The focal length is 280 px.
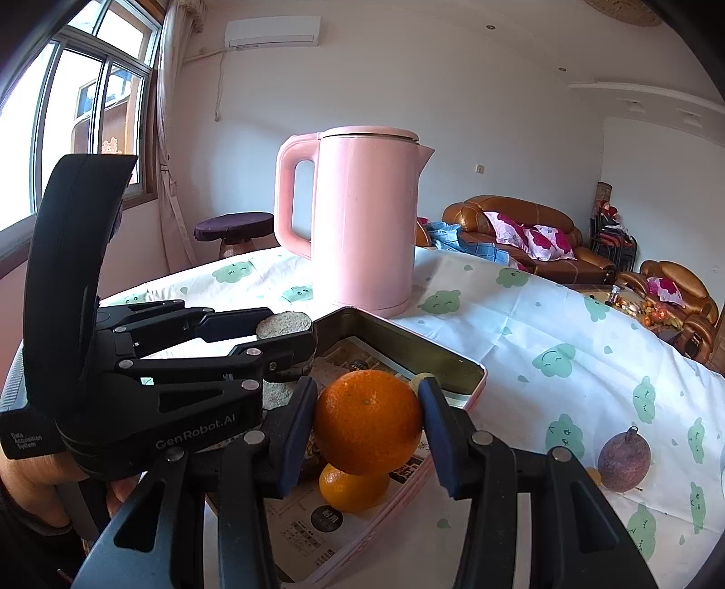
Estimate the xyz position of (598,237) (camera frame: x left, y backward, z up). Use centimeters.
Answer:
(-319.9, -273.1, 103.2)

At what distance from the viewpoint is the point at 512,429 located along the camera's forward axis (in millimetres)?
195

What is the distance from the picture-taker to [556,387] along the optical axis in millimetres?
240

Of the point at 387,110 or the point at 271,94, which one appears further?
the point at 387,110

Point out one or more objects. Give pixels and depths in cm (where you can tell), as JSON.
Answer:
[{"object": "purple round fruit", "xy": [624, 462]}, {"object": "orange", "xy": [367, 408], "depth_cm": 10.0}]

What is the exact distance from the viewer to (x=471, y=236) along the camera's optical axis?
7.070 ft

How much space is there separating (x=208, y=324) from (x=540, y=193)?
3708 mm

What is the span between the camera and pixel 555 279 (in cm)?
205.3

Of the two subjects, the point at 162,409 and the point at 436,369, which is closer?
the point at 162,409

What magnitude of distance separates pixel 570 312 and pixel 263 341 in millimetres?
361

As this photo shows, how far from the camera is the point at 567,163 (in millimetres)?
2588

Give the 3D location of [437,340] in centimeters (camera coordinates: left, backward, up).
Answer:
(-8.0, -30.7, -3.3)

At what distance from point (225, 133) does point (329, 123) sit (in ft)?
2.938

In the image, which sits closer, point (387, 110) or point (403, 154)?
point (403, 154)

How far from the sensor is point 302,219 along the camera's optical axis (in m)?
2.321

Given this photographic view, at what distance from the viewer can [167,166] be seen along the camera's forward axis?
5.099 ft

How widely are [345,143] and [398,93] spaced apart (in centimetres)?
248.3

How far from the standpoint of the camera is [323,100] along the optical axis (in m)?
1.854
